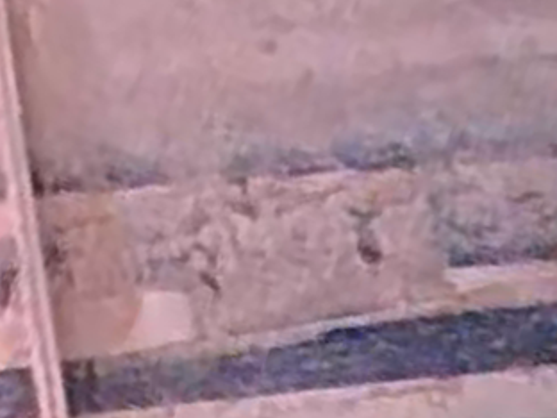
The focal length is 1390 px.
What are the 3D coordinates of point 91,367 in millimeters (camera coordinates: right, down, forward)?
(-86, 73, 657)

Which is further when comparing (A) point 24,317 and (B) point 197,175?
(B) point 197,175

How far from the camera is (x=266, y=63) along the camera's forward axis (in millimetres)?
798

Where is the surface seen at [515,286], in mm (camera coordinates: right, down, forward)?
(117, 39, 685)

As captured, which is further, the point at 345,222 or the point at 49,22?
the point at 49,22

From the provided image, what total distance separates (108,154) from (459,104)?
19.6 cm

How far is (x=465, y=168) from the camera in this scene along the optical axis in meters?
0.74

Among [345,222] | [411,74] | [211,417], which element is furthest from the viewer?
[411,74]

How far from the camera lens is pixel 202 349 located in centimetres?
66.5

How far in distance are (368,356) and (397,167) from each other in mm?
130

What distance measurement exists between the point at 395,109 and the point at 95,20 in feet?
0.66

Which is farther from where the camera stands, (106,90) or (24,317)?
(106,90)

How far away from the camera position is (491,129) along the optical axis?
0.76 metres

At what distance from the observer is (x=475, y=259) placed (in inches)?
27.46

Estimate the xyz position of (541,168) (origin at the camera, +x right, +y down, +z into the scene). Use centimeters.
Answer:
(14.1, -2.1, 73.7)

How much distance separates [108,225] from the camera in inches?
28.18

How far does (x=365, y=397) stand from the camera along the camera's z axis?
2.097ft

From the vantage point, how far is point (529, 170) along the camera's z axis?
736mm

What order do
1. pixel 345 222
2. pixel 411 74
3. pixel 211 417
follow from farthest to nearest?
pixel 411 74, pixel 345 222, pixel 211 417

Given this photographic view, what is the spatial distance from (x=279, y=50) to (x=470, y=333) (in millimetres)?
227

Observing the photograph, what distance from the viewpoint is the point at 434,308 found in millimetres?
678

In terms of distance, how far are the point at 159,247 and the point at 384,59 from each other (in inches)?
7.62

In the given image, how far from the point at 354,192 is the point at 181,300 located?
0.12 m
